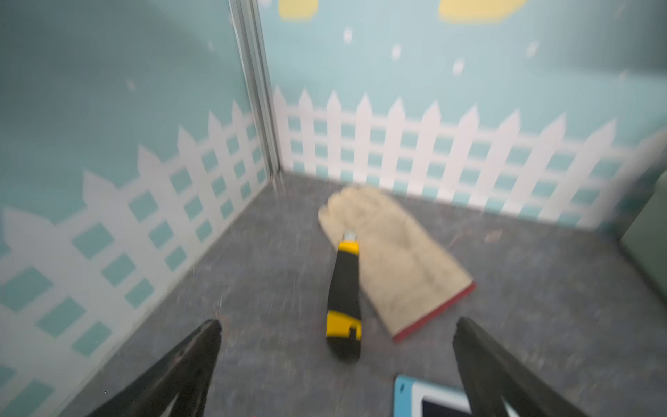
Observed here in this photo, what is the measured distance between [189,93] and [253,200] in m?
0.187

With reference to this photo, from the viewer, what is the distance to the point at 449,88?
38.4 cm

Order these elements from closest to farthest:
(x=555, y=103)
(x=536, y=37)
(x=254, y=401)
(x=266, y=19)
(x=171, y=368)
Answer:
(x=171, y=368)
(x=254, y=401)
(x=536, y=37)
(x=555, y=103)
(x=266, y=19)

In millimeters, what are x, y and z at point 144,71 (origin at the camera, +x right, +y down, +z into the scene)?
(-229, -148, 279)

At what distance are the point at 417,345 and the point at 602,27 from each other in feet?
1.422

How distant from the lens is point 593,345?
0.233m

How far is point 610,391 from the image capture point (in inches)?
8.09

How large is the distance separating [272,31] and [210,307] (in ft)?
1.433

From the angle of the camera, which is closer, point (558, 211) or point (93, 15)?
point (93, 15)

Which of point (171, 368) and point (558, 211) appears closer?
point (171, 368)

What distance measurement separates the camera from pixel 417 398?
0.206 meters

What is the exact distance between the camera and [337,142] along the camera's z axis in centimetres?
50.5

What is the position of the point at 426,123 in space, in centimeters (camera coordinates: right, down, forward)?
(16.5, -13.8, 42.6)

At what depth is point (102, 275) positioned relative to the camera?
0.266 meters

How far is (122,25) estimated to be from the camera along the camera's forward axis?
25.2 centimetres

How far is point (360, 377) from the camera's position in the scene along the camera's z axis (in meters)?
0.221

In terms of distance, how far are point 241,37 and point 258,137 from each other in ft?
0.529
